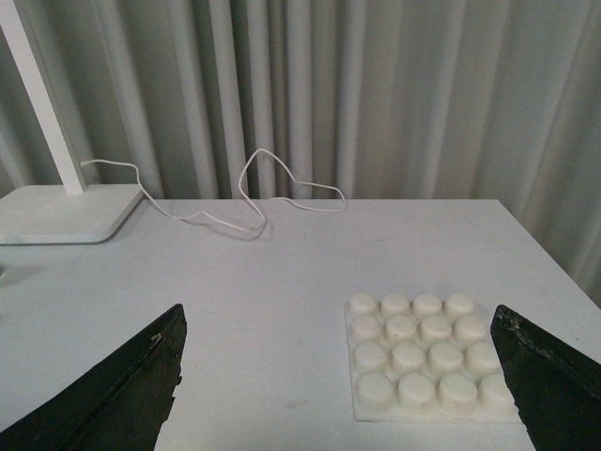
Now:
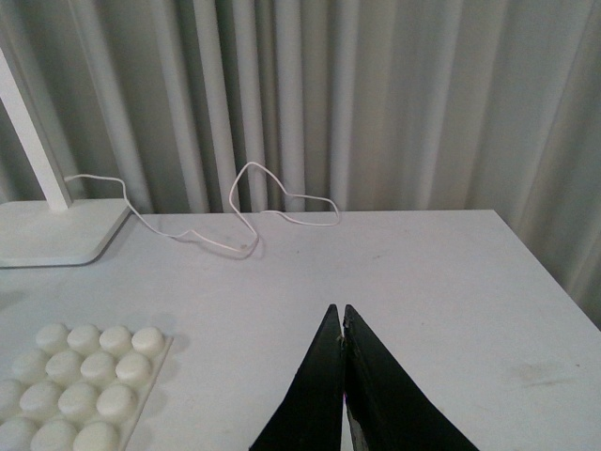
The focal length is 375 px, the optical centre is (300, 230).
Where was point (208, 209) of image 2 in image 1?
[217, 196]
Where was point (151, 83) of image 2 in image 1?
[166, 71]
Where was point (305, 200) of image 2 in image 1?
[312, 188]
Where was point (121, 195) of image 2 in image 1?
[135, 181]
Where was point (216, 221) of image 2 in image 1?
[225, 206]
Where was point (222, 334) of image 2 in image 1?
[230, 306]
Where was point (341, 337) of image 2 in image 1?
on the gripper
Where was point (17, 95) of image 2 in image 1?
[39, 79]
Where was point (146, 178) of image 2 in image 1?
[159, 165]
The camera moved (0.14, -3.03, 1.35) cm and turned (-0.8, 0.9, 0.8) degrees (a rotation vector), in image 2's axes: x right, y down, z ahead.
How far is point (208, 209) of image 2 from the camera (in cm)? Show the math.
Match in image 1: (217, 196)
Lens distortion: small
Without the rotation = (217, 196) rotated by (0.8, -0.9, -0.8) degrees = (210, 192)
Parallax in y = 192 - 209 = -17 px
Pixels from centre = 192 - 230 = -38 px
Depth = (focal length × move down - pixels from centre × move ahead) / parallax = (375 × (-3.03) - (-38) × 1.35) / (-17) = (-1136.25 - (-51.3)) / (-17) = -1084.95 / (-17) = 63.8 cm
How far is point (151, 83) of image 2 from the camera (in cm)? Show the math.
Match in image 1: (166, 71)
Lens distortion: small
Without the rotation = (166, 71) rotated by (0.8, -0.9, -0.8) degrees = (156, 66)
Parallax in y = 66 - 83 = -17 px
Pixels from centre = 66 - 230 = -164 px
Depth = (focal length × move down - pixels from centre × move ahead) / parallax = (375 × (-3.03) - (-164) × 1.35) / (-17) = (-1136.25 - (-221.4)) / (-17) = -914.85 / (-17) = 53.8 cm
